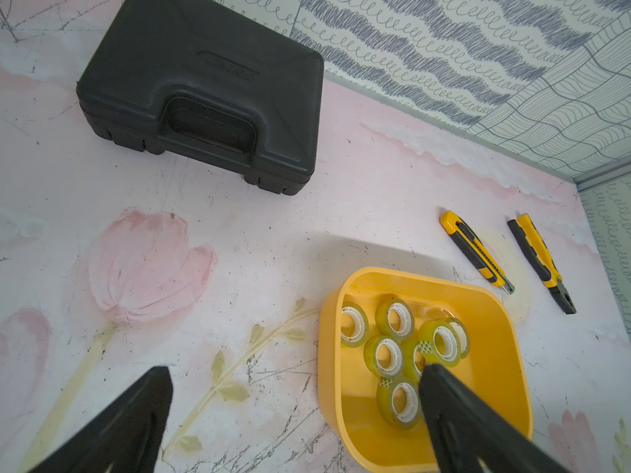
nearer to lens (the black case at pixel <201, 93> / the spot at pixel <68, 346>)	spot at pixel <68, 346>
the spot at pixel <334, 440> distance from lens (inches)	10.9
the spot at pixel <250, 431> distance to camera (inches)	9.7
Euclidean the black case at pixel <201, 93>–the spot at pixel <334, 440> (inches)	14.0
